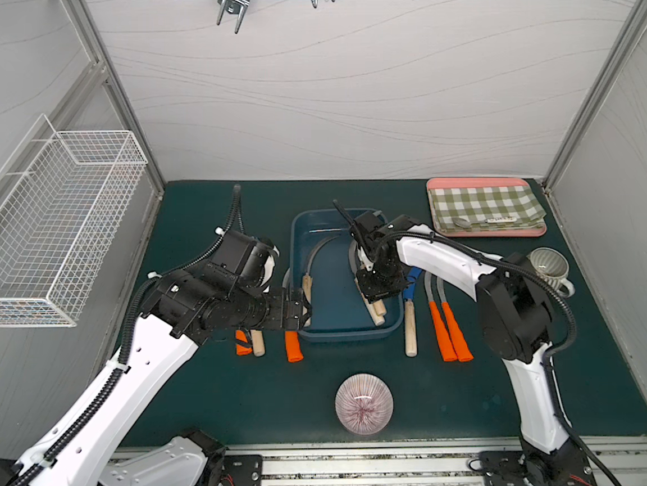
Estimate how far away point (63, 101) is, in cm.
83.1
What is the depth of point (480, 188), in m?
1.216
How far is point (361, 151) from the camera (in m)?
1.167
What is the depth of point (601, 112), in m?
1.049
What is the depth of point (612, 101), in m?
1.011
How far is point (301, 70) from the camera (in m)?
0.984
